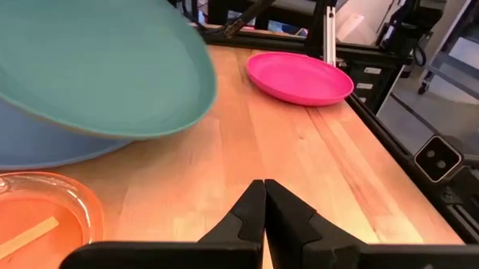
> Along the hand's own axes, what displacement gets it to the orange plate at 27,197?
left: 7.7 inches, down: 2.5 inches, forward: 3.8 inches
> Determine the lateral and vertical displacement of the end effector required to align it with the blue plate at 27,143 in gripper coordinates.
left: 9.1 inches, down: 1.3 inches
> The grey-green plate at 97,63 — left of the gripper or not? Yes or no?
yes
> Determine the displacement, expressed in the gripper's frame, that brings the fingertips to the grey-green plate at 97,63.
left: 5.9 inches, up: 1.8 inches, forward: 6.5 inches
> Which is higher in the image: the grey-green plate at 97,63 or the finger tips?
the grey-green plate at 97,63
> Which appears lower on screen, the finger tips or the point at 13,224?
the point at 13,224
